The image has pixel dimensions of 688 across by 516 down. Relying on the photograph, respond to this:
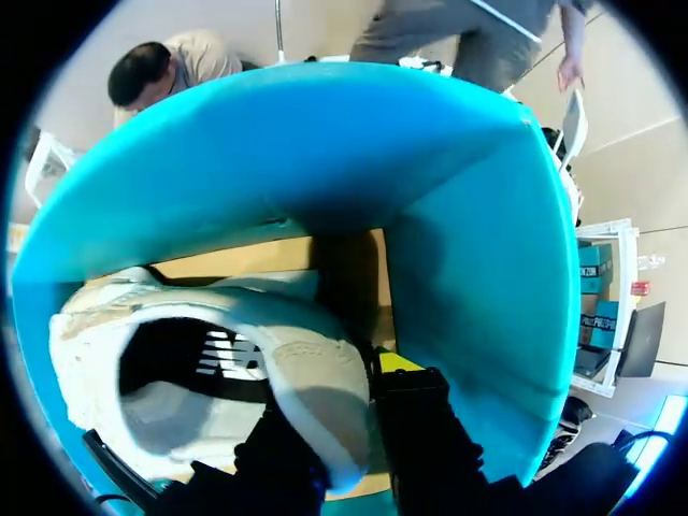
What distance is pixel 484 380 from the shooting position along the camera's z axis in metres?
0.068

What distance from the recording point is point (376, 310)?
0.545 ft

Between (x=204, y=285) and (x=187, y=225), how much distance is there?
0.085 m

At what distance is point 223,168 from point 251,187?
16 mm

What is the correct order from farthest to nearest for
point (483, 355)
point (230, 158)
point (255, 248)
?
point (255, 248), point (483, 355), point (230, 158)

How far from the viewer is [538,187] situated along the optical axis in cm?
3.9

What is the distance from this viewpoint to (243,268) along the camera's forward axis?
15.0cm

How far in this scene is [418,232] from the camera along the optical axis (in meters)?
0.109

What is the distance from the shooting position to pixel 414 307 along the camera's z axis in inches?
5.10

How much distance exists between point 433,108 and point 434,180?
0.139 feet

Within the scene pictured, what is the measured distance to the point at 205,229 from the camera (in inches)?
3.61

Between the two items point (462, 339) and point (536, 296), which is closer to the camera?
point (536, 296)

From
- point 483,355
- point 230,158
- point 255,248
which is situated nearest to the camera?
point 230,158

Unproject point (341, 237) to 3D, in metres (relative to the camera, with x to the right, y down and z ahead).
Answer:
(-0.013, -0.020, 0.163)

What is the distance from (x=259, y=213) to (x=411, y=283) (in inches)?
3.55

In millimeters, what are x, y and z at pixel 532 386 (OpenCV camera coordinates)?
(50, 35, 43)

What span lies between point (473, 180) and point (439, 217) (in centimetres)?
2.8

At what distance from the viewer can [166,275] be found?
0.450 ft

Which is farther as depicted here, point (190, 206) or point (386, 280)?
point (386, 280)

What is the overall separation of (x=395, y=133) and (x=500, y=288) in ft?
0.173

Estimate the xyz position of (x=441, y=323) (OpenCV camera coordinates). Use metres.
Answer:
(0.039, 0.028, 0.099)

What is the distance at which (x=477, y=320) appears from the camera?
0.235 ft

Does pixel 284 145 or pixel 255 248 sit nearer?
pixel 284 145
